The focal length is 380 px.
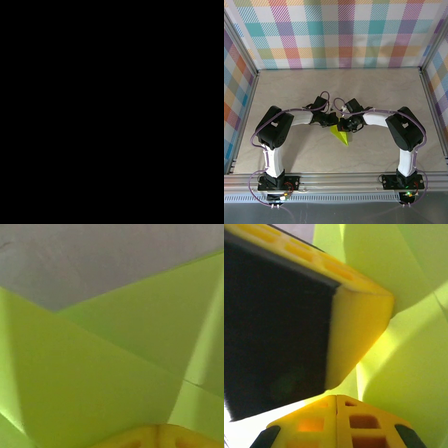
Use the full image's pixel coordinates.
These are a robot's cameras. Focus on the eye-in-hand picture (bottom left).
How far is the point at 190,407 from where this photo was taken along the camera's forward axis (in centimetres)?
10.0

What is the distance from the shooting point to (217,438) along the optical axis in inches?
4.36

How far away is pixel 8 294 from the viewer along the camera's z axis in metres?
0.068

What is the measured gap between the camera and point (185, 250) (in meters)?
0.089

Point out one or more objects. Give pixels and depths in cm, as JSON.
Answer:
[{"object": "paper", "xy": [112, 360], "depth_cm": 8.2}]

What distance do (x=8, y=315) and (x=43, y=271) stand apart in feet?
0.034

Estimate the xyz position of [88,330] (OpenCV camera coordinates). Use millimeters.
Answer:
(-5, -1, 79)

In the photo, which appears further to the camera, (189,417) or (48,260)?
(189,417)

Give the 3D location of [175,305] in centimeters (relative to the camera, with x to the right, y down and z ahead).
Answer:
(1.5, -0.7, 9.0)

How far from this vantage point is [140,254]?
8.2 cm

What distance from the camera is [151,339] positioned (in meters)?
0.088

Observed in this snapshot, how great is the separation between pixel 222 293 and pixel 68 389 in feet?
0.157

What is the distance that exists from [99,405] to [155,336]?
20 millimetres

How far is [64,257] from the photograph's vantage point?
7.3cm

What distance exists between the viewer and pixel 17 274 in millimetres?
69

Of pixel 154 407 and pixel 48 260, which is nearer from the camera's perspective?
pixel 48 260
